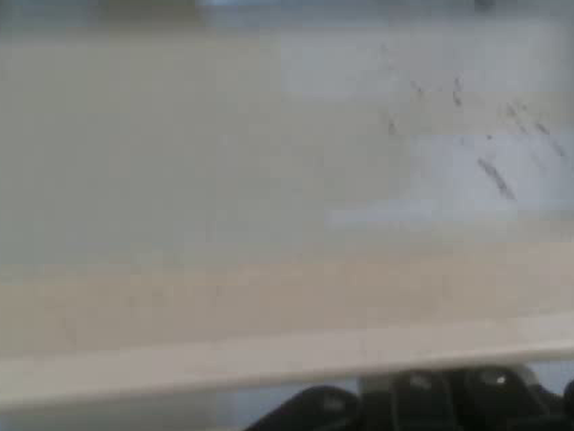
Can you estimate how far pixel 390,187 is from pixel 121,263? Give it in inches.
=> 4.6 inches.
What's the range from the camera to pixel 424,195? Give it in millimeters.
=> 344 millimeters.
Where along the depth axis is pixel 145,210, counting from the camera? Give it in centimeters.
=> 32.9 centimeters.
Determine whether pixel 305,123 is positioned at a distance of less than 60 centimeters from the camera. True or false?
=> True.
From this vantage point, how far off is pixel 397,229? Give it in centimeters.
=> 33.8 centimeters.
